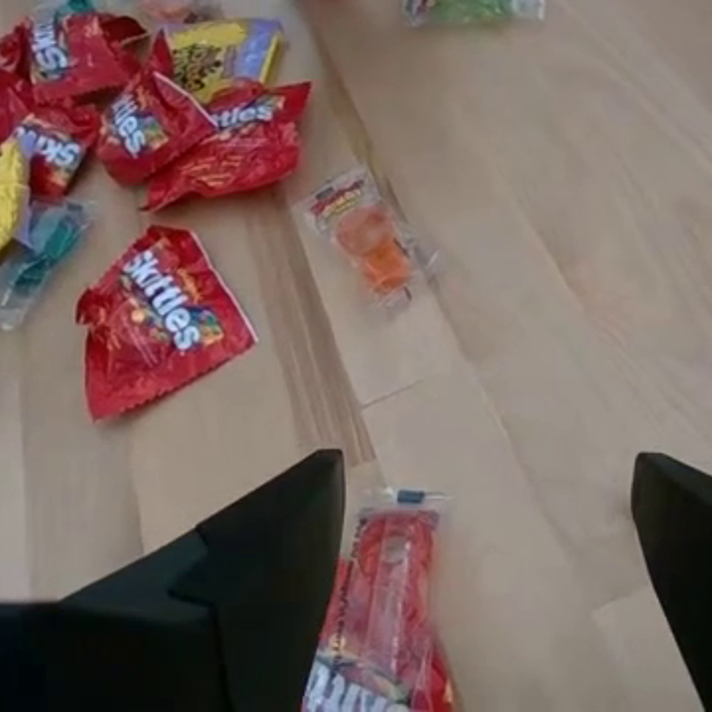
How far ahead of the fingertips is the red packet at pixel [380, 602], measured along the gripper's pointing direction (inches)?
2.5in
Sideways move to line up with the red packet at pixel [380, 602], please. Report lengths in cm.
left by 2.6cm
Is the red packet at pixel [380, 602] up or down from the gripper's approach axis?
down
